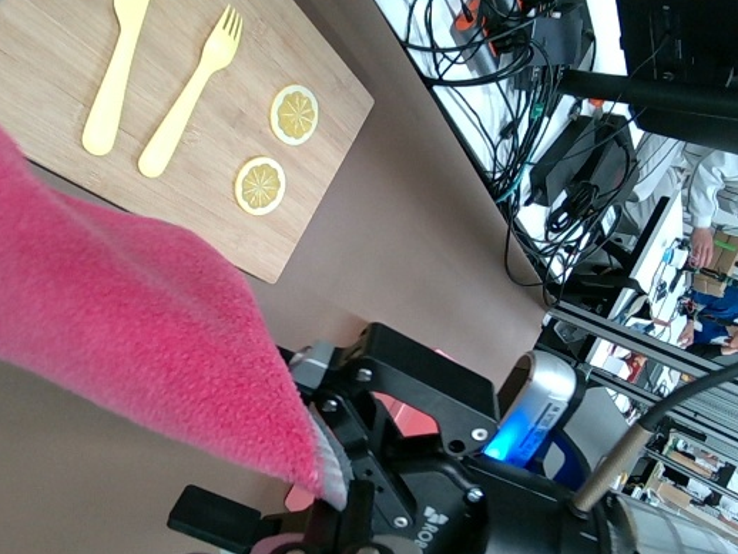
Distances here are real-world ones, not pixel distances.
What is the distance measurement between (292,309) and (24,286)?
0.520 m

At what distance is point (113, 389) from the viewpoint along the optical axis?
5.78 inches

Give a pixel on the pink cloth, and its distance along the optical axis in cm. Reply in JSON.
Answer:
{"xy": [106, 326], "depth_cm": 15.0}

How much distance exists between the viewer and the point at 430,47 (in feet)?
2.267

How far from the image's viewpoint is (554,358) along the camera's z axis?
292mm

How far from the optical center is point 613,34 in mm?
1030

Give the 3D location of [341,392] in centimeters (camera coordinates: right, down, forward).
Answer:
(-1.1, 4.8, 22.7)

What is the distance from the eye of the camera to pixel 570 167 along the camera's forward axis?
1.036 meters

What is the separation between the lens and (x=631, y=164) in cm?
114.0

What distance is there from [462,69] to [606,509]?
61.8cm

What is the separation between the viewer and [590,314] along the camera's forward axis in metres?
1.224

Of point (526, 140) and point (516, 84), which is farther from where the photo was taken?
point (526, 140)

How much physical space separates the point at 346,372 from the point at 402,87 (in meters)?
0.527

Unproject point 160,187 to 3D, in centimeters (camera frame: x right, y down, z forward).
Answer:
(-18.1, -7.8, 48.5)

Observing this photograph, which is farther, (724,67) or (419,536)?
(724,67)

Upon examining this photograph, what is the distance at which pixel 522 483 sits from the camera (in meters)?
0.253

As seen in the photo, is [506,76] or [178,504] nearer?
[178,504]

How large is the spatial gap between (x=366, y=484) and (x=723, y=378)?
0.184 meters
